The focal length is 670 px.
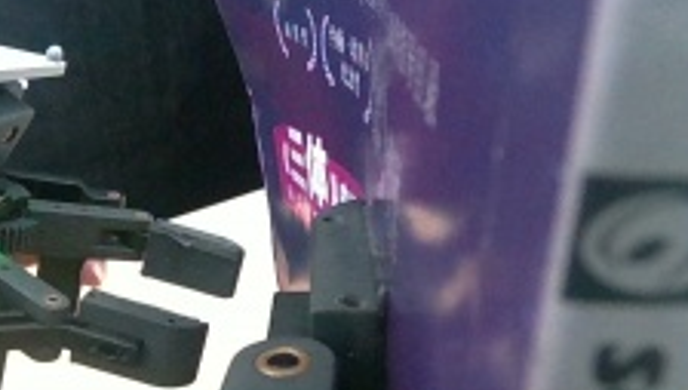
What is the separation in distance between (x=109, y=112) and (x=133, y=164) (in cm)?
11.7

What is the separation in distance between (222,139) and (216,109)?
0.237 feet

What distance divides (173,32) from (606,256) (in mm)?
1345

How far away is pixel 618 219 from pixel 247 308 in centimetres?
44.8

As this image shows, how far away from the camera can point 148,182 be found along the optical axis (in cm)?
136.1

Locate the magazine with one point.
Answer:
(489, 78)

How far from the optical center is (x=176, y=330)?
203mm

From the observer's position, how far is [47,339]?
7.86 inches

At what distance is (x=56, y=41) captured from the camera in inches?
46.16

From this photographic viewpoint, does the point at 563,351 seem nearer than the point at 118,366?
Yes

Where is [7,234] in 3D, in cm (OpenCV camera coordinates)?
(-12.5, 1.5, 24.6)

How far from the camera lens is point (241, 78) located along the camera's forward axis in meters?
1.426

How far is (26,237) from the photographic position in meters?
0.255

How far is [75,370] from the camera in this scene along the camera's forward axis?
412 millimetres

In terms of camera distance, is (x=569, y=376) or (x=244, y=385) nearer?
(x=569, y=376)

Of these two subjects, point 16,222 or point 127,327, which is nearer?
point 127,327

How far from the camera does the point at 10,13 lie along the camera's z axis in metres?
1.118

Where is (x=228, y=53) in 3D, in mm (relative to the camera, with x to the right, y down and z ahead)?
(-239, -292, 1392)
